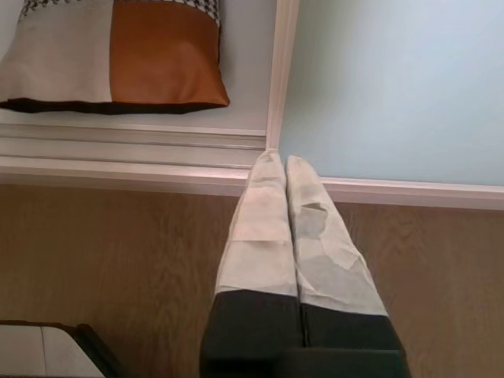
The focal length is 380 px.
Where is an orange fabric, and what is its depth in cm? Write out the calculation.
Position in the image: (164, 32)
Endpoints: (110, 51), (218, 54)
Apparent size = √((218 - 110)² + (54 - 51)²) = 108 px
True size ≈ 19.2 cm
Distance from the camera = focal length × true size / apparent size = 380 × 19.2 / 108 = 67.6 cm
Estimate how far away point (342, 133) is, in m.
0.571
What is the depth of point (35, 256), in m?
0.738
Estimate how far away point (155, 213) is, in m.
0.775
